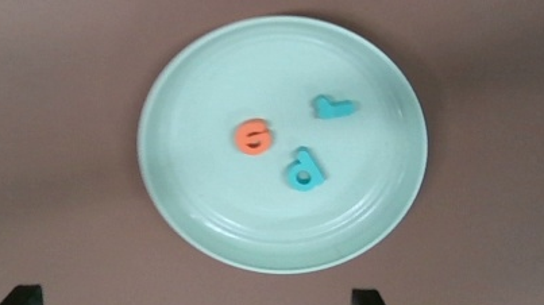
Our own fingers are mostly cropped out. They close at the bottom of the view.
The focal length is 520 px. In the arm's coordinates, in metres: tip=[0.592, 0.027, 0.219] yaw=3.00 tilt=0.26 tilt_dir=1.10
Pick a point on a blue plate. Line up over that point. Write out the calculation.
Blue plate: pixel (282, 145)
Going straight down, the gripper lands at: (244, 87)
Error right in the image ≈ 0.028 m
Error up in the image ≈ -0.043 m
Image right, in the arm's axes = (cos(yaw), sin(yaw)) = (cos(3.00), sin(3.00)) = (-0.990, 0.141)
Image up, in the arm's axes = (-sin(yaw), cos(yaw)) = (-0.141, -0.990)
Move = error right × image right + error up × image up = 0.028 × (-0.990, 0.141) + (-0.043) × (-0.141, -0.990) = (-0.022, 0.047) m
New position = tip + move = (0.592, 0.027) + (-0.022, 0.047) = (0.570, 0.074) m
Distance to move = √((-0.022)² + 0.047²) = 0.052 m
Lined up before the move (within 0.02 m)? 0.052 ≥ 0.02, so no
